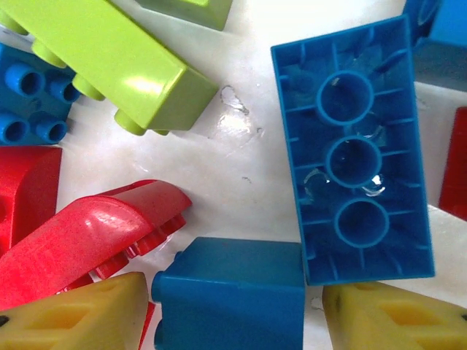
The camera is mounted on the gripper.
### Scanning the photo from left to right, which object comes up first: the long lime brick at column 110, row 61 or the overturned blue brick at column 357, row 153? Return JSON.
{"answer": "the long lime brick"}

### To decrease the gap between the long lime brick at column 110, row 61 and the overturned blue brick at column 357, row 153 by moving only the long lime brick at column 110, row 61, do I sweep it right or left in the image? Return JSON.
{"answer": "right"}

